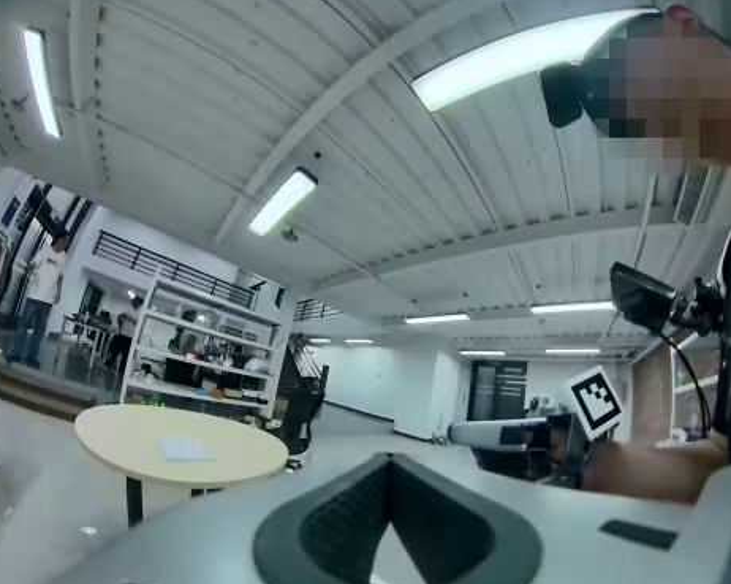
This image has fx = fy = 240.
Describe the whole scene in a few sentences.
This is a wide, tilted view of a large indoor workspace with a white ribbed ceiling and long bright lights. A round, pale-topped table stands on the left in front of a white shelving unit filled with various items, with people further back. On the right, close to the camera, are a person with a blurred face, an arm, a black-and-white square marker and some dark equipment.
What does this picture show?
It shows a bright, open indoor workspace seen through a wide-angle gripper camera, with a table, shelves, people and some equipment.
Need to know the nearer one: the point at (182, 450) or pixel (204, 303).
point at (182, 450)
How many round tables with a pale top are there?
There is one round table with a pale top.
